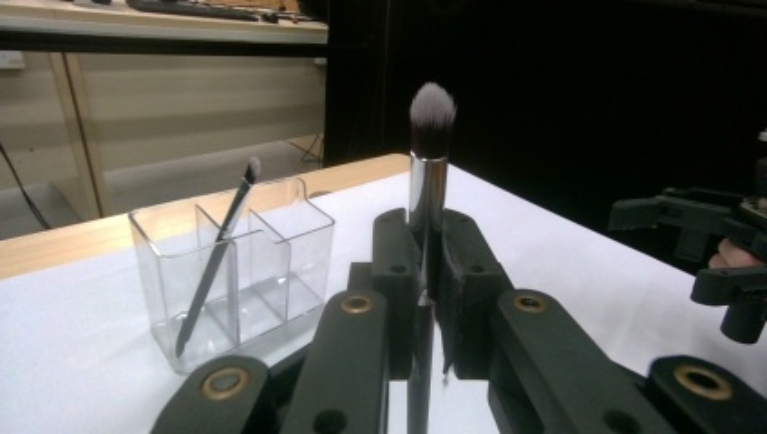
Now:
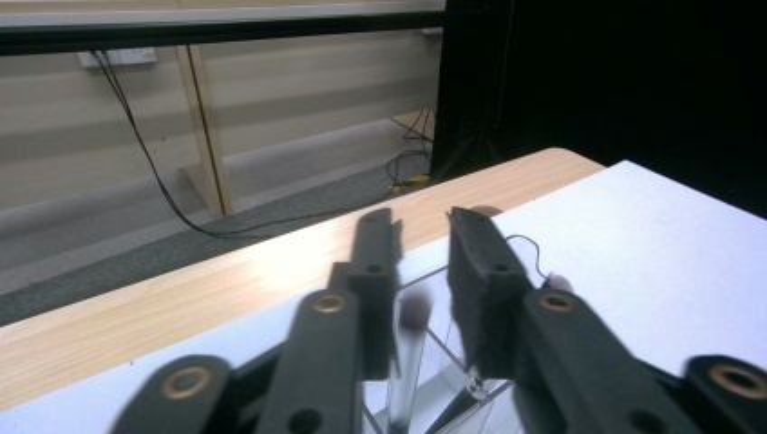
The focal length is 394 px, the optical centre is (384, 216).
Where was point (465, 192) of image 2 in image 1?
[314, 181]
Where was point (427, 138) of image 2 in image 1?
[321, 161]
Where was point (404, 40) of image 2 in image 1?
[297, 69]
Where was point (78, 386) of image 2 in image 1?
out of view
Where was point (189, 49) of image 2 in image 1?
[65, 59]
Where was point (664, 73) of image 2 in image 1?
[500, 105]
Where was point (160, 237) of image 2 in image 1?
hidden
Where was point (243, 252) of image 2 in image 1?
[97, 220]
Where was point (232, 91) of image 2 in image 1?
[116, 105]
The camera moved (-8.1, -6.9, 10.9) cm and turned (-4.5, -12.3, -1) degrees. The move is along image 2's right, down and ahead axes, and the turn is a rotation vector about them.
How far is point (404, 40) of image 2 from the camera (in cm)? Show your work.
Same point in image 1: (297, 69)
Lens distortion: small
With the camera's turn undone = (297, 69) rotated by (4.5, 12.3, 1) degrees = (384, 36)
Parallax in x = 384 - 404 = -20 px
Pixels from centre = 384 - 384 = 0 px
Depth = (focal length * move right - pixels from centre * move ahead) / parallax = (394 * (-8.1) - 0 * 10.9) / (-20) = (-3191.4 - 0) / (-20) = -3191.4 / (-20) = 159.6 cm
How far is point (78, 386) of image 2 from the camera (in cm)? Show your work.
Same point in image 1: out of view, so can't triangulate
Depth ~ 23.2 cm
